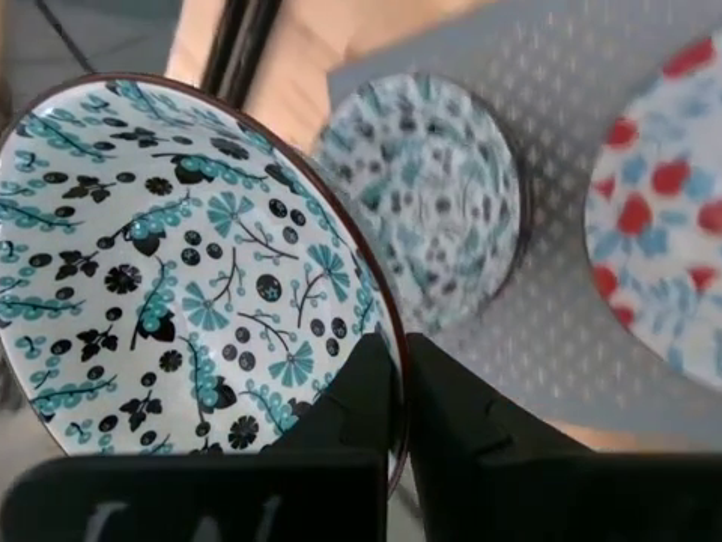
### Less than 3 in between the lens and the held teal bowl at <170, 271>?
no

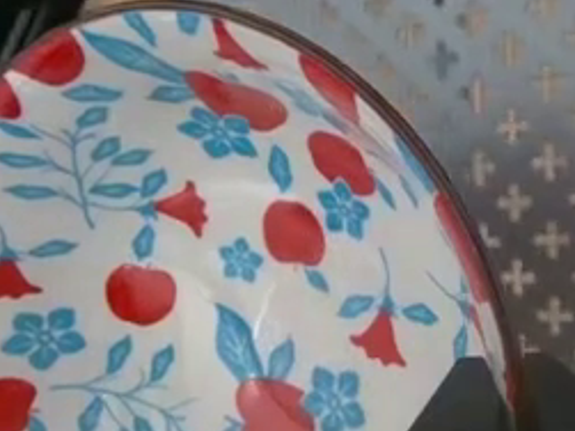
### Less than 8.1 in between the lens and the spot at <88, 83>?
yes

